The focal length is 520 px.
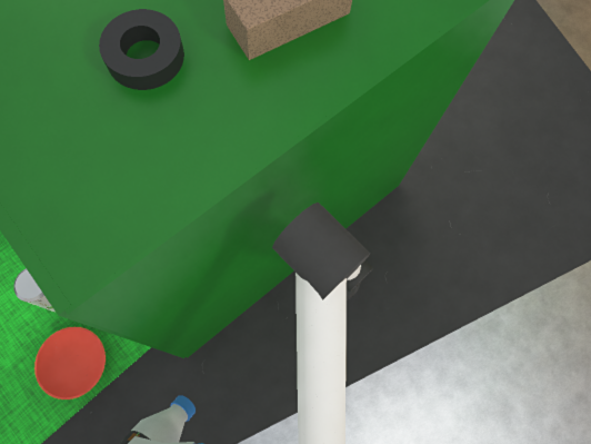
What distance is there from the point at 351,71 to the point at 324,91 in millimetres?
30

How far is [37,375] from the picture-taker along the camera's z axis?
2.745ft

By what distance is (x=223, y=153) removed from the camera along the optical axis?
1.319ft

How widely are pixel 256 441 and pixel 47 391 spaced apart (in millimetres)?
878

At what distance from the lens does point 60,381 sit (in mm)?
852

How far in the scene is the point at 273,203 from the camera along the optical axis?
19.49 inches

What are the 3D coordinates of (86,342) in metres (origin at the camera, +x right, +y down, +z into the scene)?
(-0.353, 0.202, 0.871)

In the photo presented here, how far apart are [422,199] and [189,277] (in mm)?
602

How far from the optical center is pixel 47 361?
856mm

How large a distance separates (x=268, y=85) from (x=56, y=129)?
6.78 inches

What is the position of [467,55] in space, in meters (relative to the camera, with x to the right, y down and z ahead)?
(0.185, -0.180, 0.557)

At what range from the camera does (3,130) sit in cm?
40.0

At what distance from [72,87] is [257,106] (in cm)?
15.1

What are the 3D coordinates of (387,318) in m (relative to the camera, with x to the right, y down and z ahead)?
(0.160, 0.168, 0.913)

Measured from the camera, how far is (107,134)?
15.86 inches

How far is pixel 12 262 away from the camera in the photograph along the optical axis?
913 millimetres

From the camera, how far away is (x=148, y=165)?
39.6cm

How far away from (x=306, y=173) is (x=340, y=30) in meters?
0.131
